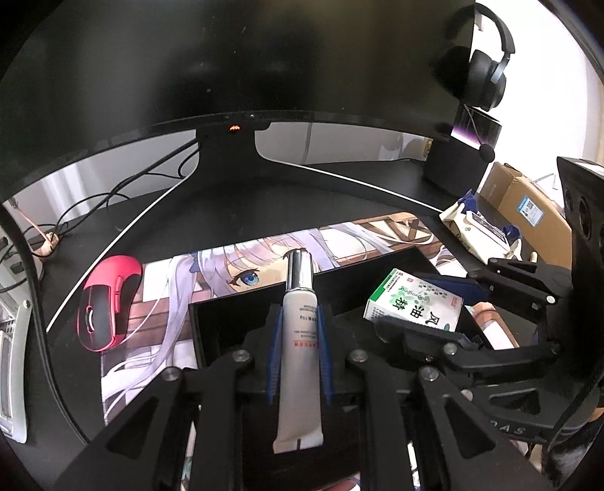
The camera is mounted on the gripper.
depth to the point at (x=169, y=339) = 6.8 inches
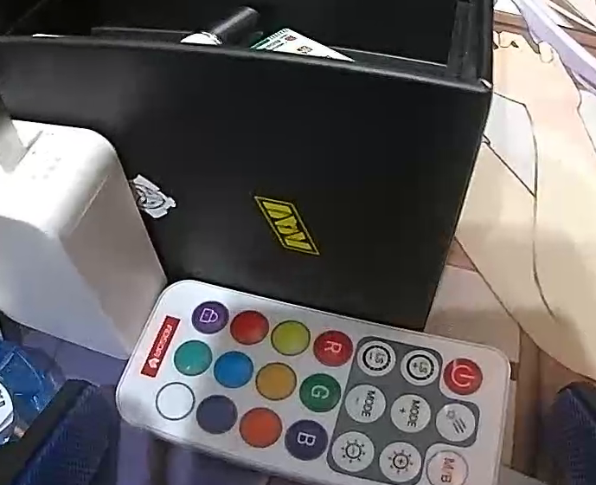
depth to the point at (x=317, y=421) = 4.2 inches
